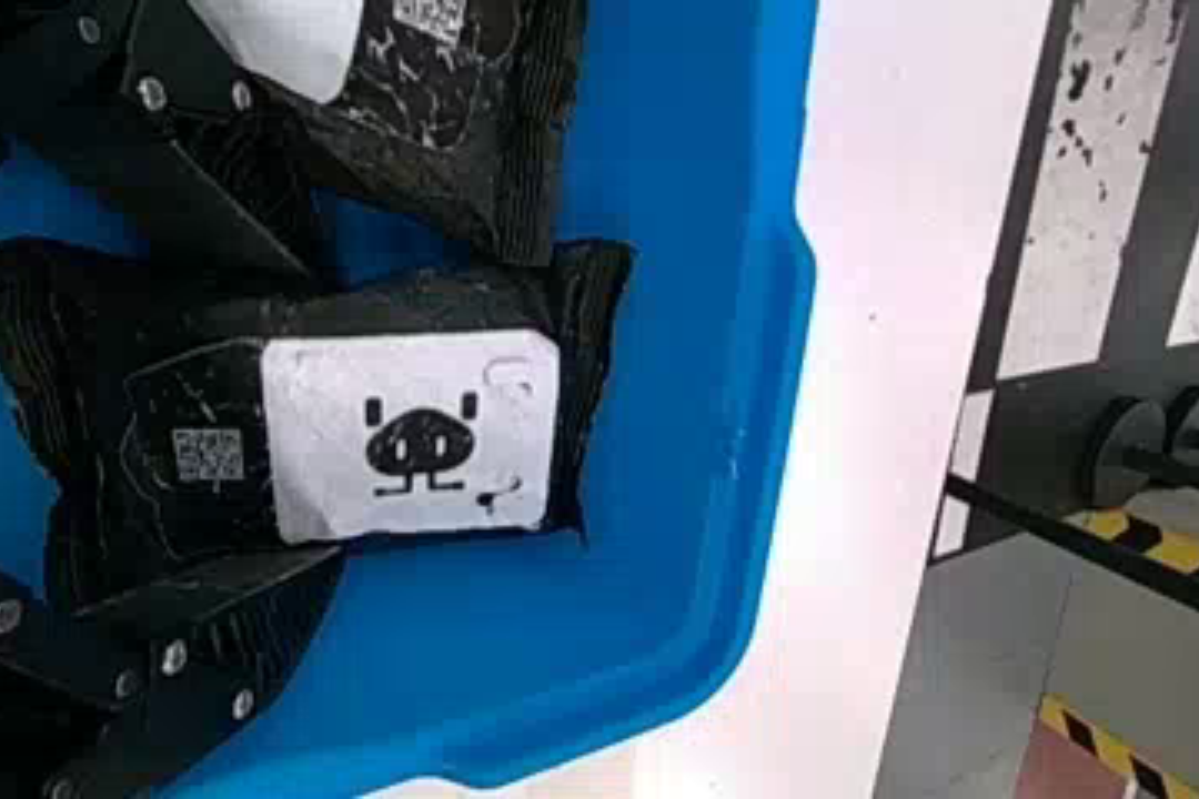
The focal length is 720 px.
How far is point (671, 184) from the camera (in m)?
0.17
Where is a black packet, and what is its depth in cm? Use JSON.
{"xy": [457, 108], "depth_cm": 15.8}
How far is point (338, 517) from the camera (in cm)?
16.9
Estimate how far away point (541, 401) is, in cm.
17.8
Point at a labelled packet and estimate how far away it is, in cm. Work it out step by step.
Location: (288, 414)
Opposite edges: (21, 409), (594, 409)
Apparent span = 594 - 21 = 573 px
True span: about 12.9 cm
Depth = focal length * true span / apparent span = 720 * 12.9 / 573 = 16.2 cm
